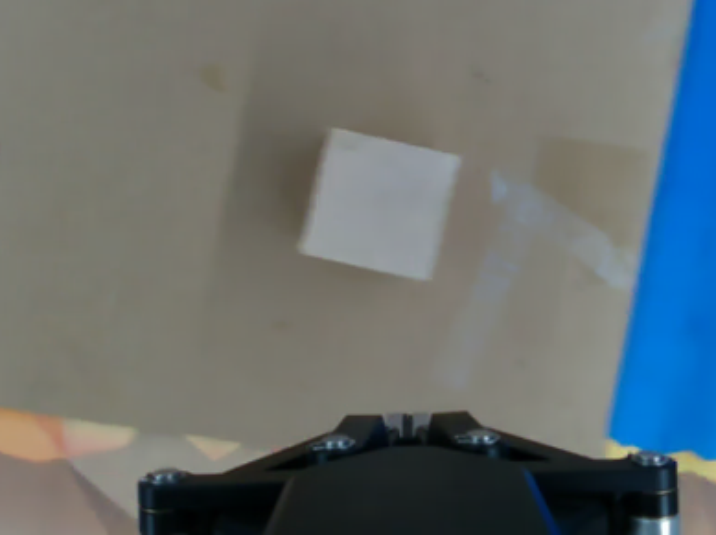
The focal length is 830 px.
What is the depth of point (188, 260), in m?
0.43
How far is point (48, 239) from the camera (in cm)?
42.5
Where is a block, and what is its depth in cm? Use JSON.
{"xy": [383, 179], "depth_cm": 37.0}
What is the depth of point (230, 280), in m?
0.43
